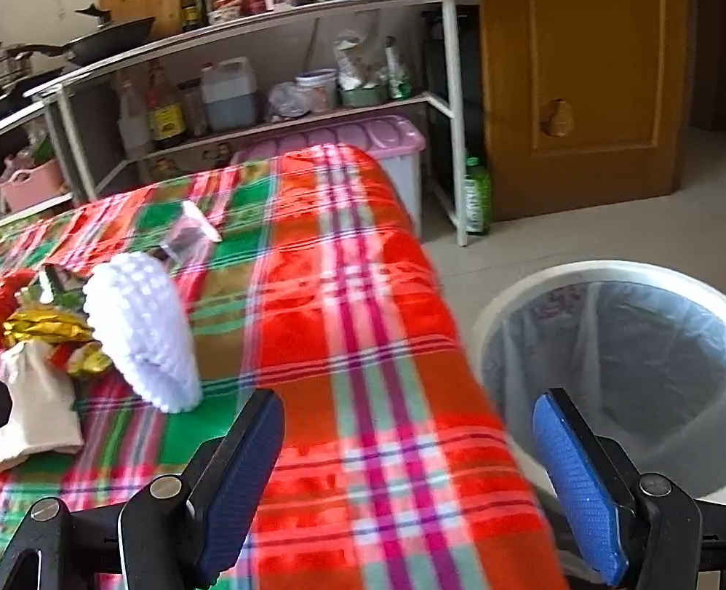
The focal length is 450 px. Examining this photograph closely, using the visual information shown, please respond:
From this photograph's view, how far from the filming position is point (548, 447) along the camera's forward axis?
9.9cm

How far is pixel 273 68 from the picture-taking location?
130.6 cm

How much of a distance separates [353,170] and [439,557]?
400 mm

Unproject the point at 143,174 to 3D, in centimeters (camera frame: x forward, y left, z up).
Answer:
(134.7, 74.6, 39.5)

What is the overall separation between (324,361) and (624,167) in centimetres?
145.4

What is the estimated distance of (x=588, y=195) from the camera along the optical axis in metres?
1.33

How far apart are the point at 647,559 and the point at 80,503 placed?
0.781 feet

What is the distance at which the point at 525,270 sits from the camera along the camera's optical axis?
3.753 feet

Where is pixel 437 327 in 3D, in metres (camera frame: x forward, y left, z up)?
(0.252, -0.042, -0.019)

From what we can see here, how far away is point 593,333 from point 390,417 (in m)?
0.26

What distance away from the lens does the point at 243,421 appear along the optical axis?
0.325 feet

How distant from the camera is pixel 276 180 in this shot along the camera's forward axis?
47.5 cm

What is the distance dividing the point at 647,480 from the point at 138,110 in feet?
4.75

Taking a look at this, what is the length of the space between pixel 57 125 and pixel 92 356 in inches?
39.82

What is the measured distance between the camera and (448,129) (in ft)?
3.98

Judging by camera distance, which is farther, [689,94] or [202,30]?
[689,94]

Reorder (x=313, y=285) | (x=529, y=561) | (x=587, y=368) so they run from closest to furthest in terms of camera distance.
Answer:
(x=529, y=561) < (x=313, y=285) < (x=587, y=368)

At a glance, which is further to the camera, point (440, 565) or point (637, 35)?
point (637, 35)

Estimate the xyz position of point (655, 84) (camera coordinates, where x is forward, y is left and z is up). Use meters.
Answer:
(1.124, -0.945, 0.695)

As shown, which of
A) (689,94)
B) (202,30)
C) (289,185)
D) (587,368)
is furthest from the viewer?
(689,94)

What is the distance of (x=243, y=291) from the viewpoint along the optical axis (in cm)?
31.0

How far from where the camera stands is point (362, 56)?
3.845ft

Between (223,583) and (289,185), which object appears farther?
(289,185)
